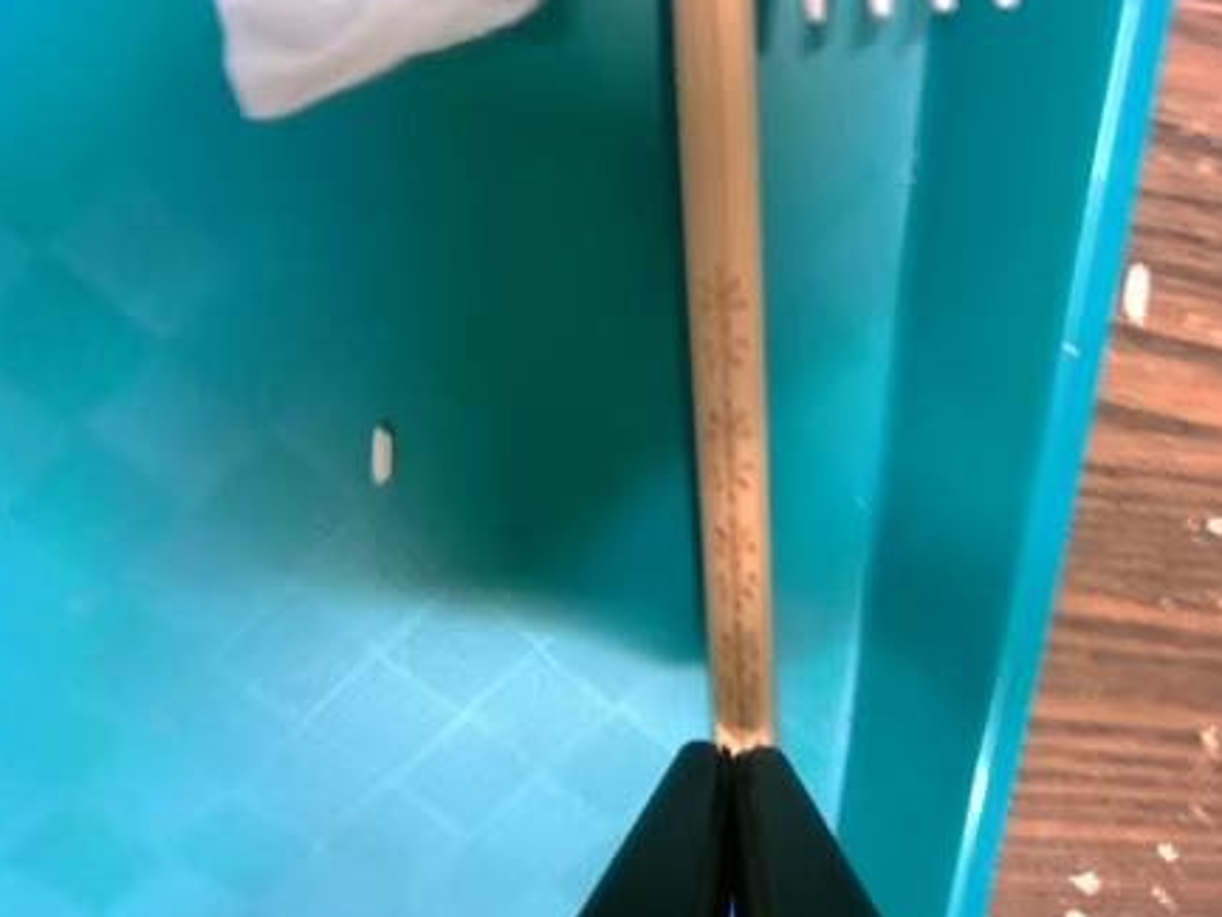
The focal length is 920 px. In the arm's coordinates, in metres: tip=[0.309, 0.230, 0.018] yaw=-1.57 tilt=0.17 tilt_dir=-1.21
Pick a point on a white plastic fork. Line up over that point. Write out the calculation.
White plastic fork: pixel (946, 1)
Where the gripper would land: (705, 703)
Error right in the picture ≈ 0.024 m
Error up in the picture ≈ 0.076 m
Picture right, in the arm's axes = (cos(yaw), sin(yaw)) = (cos(-1.57), sin(-1.57)) = (0.001, -1.000)
Picture up, in the arm's axes = (-sin(yaw), cos(yaw)) = (1.000, 0.001)
Move = error right × picture right + error up × picture up = 0.024 × (0.001, -1.000) + 0.076 × (1.000, 0.001) = (0.076, -0.024) m
Goal = tip + move = (0.309, 0.230) + (0.076, -0.024) = (0.385, 0.206) m
Distance to move = √(0.076² + (-0.024)²) = 0.080 m
Lined up before the move (within 0.02 m)? 0.080 ≥ 0.02, so no
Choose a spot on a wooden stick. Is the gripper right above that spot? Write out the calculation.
Wooden stick: pixel (715, 1)
Where the gripper would land: (705, 703)
Error right in the picture ≈ 0.001 m
Error up in the picture ≈ 0.076 m
Picture right, in the arm's axes = (cos(yaw), sin(yaw)) = (cos(-1.57), sin(-1.57)) = (0.001, -1.000)
Picture up, in the arm's axes = (-sin(yaw), cos(yaw)) = (1.000, 0.001)
Move = error right × picture right + error up × picture up = 0.001 × (0.001, -1.000) + 0.076 × (1.000, 0.001) = (0.076, -0.001) m
Goal = tip + move = (0.309, 0.230) + (0.076, -0.001) = (0.385, 0.229) m
Distance to move = √(0.076² + (-0.001)²) = 0.076 m
Lined up (within 0.02 m)? 0.076 ≥ 0.02, so no
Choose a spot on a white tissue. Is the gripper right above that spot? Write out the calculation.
White tissue: pixel (331, 15)
Where the gripper would land: (705, 703)
Error right in the picture ≈ -0.032 m
Error up in the picture ≈ 0.074 m
Picture right, in the arm's axes = (cos(yaw), sin(yaw)) = (cos(-1.57), sin(-1.57)) = (0.001, -1.000)
Picture up, in the arm's axes = (-sin(yaw), cos(yaw)) = (1.000, 0.001)
Move = error right × picture right + error up × picture up = -0.032 × (0.001, -1.000) + 0.074 × (1.000, 0.001) = (0.074, 0.032) m
Goal = tip + move = (0.309, 0.230) + (0.074, 0.032) = (0.383, 0.262) m
Distance to move = √(0.074² + 0.032²) = 0.081 m
Lined up (within 0.02 m)? 0.081 ≥ 0.02, so no
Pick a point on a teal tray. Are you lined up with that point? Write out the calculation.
Teal tray: pixel (269, 706)
Where the gripper would land: (705, 703)
Error right in the picture ≈ -0.050 m
Error up in the picture ≈ 0.003 m
Picture right, in the arm's axes = (cos(yaw), sin(yaw)) = (cos(-1.57), sin(-1.57)) = (0.001, -1.000)
Picture up, in the arm's axes = (-sin(yaw), cos(yaw)) = (1.000, 0.001)
Move = error right × picture right + error up × picture up = -0.050 × (0.001, -1.000) + 0.003 × (1.000, 0.001) = (0.003, 0.050) m
Goal = tip + move = (0.309, 0.230) + (0.003, 0.050) = (0.312, 0.280) m
Distance to move = √(0.003² + 0.050²) = 0.050 m
Lined up (within 0.02 m)? 0.050 ≥ 0.02, so no
